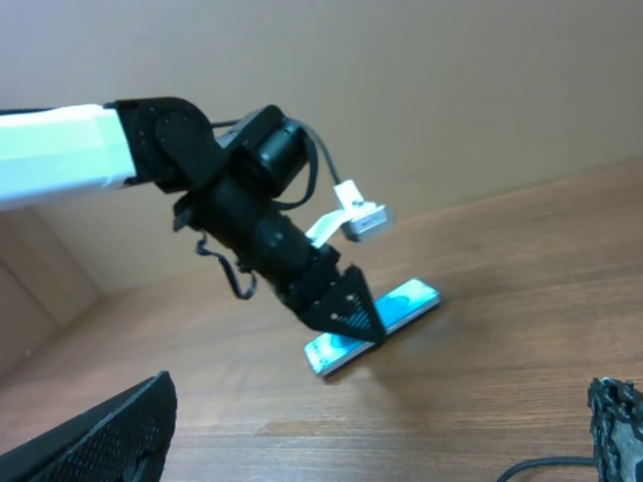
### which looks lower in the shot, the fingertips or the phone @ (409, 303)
the fingertips

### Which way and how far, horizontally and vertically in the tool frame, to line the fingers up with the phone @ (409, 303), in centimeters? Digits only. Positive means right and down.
[+2.2, +17.0]

